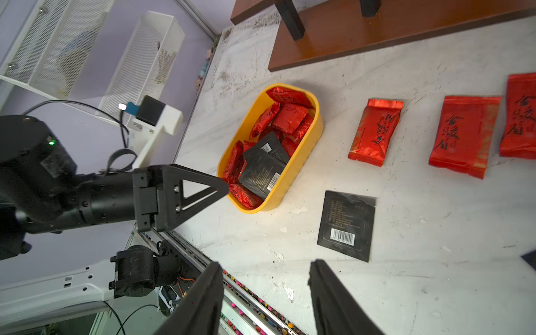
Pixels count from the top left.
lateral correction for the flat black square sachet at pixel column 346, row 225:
Right by 13 cm.
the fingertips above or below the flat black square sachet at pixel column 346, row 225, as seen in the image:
Below.
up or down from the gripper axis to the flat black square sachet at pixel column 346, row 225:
Down.
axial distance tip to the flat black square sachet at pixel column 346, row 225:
17 cm.
